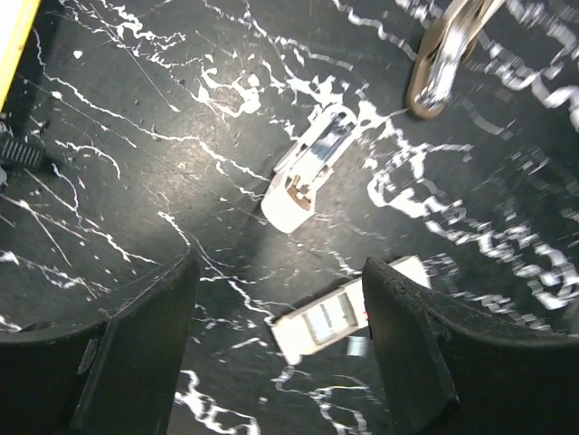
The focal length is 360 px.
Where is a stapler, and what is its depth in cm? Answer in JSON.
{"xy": [302, 171], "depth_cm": 21.6}
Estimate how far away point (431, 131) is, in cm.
26.1
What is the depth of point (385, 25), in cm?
25.0
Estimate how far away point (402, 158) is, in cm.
25.5
